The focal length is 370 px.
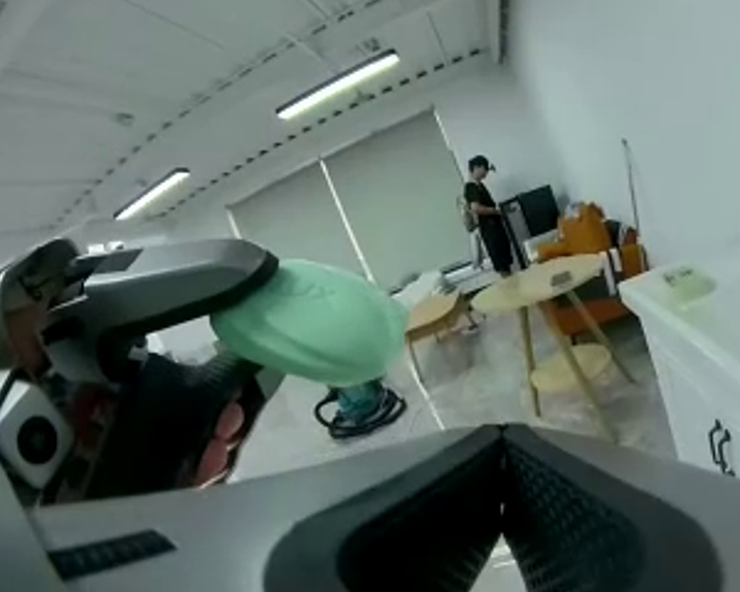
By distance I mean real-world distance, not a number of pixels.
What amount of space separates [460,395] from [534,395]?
79.9 centimetres

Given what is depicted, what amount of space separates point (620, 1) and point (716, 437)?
1436mm

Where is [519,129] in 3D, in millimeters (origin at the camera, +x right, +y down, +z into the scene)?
(1520, -1809, 3554)

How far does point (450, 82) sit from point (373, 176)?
1419 mm

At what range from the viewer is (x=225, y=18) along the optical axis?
7.040 feet

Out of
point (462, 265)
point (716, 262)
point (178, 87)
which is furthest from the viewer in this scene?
point (462, 265)

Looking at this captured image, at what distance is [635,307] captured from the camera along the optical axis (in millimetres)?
652

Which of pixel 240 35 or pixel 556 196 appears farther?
pixel 556 196

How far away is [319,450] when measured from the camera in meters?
2.65

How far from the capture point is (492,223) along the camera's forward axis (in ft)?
11.88

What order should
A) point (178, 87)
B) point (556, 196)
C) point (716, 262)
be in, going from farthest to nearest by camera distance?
point (556, 196)
point (178, 87)
point (716, 262)

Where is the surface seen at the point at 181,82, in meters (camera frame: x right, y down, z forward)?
(-1.567, -1.572, 2.723)

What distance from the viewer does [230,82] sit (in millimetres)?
2980

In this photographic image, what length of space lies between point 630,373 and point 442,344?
196.9 cm

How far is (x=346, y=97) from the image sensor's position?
13.021 feet

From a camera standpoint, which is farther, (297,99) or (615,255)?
(297,99)

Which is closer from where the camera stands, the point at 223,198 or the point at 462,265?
the point at 462,265

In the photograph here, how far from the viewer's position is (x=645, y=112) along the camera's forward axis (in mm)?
1079

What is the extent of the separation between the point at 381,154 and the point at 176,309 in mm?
4519

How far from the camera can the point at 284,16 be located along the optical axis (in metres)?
2.31

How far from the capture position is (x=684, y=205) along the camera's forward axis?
3.467 feet

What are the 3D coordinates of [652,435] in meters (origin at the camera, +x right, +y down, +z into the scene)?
(1.069, 0.603, 1.171)

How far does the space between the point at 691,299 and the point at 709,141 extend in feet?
2.19
